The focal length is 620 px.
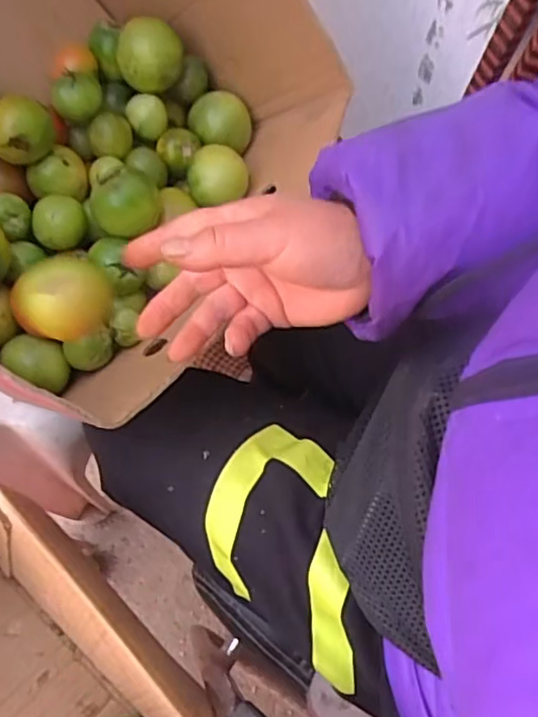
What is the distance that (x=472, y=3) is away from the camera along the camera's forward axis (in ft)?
1.808

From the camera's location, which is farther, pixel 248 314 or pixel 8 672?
pixel 8 672

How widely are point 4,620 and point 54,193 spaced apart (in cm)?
36.1

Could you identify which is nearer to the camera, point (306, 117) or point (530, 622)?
point (530, 622)

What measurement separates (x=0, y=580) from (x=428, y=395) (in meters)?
0.408

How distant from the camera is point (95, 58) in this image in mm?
568

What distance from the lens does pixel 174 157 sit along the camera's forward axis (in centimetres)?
55.2

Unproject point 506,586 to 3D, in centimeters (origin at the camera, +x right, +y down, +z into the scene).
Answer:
(6.5, 6.3, 16.5)

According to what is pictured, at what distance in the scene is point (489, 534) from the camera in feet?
0.600

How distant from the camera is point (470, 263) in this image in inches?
12.44

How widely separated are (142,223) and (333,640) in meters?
0.339

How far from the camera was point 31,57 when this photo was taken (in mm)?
588

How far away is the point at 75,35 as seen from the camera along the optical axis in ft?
1.987

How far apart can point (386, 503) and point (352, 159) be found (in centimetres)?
18.1

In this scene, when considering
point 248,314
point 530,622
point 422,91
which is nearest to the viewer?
point 530,622

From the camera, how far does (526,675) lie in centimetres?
14.9

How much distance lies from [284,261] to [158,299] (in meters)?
0.088

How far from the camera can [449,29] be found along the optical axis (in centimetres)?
58.0

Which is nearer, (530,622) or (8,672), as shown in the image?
(530,622)

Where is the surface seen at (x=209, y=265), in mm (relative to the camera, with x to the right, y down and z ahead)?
(-31, -45, 322)

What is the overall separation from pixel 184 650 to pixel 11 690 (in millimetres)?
445

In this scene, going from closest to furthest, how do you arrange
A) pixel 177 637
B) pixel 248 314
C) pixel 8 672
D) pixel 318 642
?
pixel 248 314 < pixel 318 642 < pixel 8 672 < pixel 177 637

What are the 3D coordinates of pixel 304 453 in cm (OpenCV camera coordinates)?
(2.5, 7.2, 45.0)
